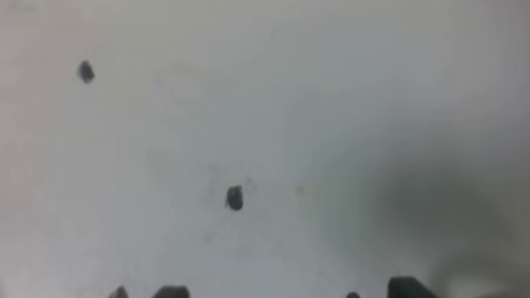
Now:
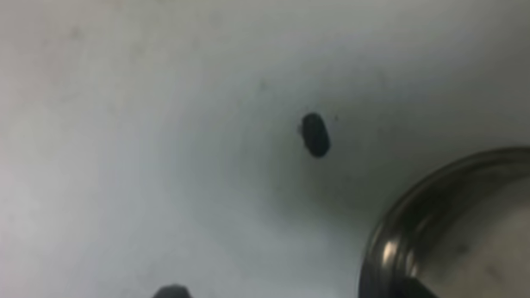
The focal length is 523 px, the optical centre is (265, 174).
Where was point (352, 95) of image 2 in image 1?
[380, 280]
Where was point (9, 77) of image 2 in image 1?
[161, 260]
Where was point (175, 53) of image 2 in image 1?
[265, 249]
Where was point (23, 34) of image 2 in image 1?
[173, 234]
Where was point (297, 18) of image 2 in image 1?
[343, 230]
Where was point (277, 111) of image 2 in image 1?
[329, 289]
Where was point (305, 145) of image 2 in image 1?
out of view
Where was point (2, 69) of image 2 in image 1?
[157, 255]
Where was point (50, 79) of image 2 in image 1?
[185, 262]
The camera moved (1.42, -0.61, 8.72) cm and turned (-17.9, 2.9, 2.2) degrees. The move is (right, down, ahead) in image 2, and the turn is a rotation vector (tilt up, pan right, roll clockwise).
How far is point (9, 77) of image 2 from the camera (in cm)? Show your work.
Match in image 1: (161, 260)
Lens distortion: small
With the camera's turn undone = (161, 260) rotated by (17.9, -2.9, -2.2) degrees = (134, 100)
Parallax in x = 134 - 9 = 125 px
Pixels from centre = 134 - 265 = -131 px
Depth = (focal length * move right - pixels from centre * move ahead) / parallax = (523 * 1.42 - (-131) * 8.72) / 125 = (742.66 - (-1142.32)) / 125 = 1884.98 / 125 = 15.1 cm
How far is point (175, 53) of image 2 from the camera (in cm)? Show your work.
Match in image 1: (265, 249)
Lens distortion: small
With the camera's turn undone = (265, 249) rotated by (17.9, -2.9, -2.2) degrees = (238, 85)
Parallax in x = 238 - 175 = 63 px
Pixels from centre = 238 - 265 = -27 px
Depth = (focal length * move right - pixels from centre * move ahead) / parallax = (523 * 1.42 - (-27) * 8.72) / 63 = (742.66 - (-235.44)) / 63 = 978.1 / 63 = 15.5 cm
